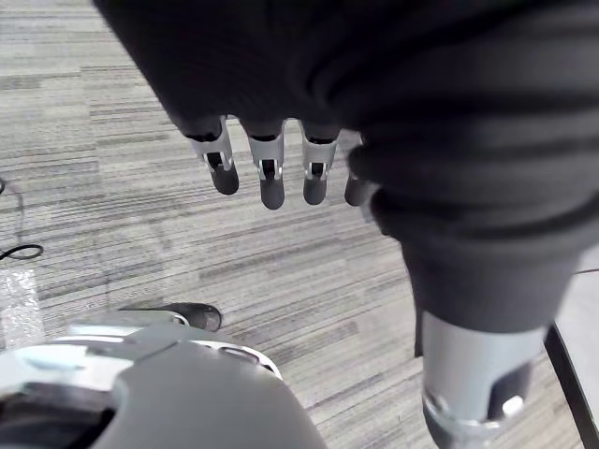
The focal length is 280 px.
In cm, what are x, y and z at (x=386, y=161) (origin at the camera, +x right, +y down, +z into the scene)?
(1.8, -1.7, 6.5)

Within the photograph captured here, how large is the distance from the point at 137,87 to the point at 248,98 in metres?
0.695

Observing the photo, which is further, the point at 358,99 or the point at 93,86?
the point at 93,86

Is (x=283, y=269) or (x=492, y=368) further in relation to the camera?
(x=283, y=269)

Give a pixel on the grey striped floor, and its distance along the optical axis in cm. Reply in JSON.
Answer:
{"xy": [112, 216], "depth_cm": 54.2}

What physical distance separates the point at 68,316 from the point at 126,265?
4.73 inches

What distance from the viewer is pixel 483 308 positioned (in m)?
0.069

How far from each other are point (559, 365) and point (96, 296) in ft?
3.959

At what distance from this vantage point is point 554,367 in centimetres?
83.0

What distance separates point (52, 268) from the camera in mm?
495

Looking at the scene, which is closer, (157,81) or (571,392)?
(157,81)

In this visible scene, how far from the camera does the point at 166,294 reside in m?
0.543

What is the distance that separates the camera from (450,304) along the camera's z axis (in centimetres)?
7.3

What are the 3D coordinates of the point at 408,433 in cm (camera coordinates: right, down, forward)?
(23.0, 45.6, 64.4)

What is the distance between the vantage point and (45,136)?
534 millimetres

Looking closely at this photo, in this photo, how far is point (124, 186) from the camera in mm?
560

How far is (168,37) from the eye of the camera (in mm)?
64

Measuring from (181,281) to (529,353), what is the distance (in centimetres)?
57.5
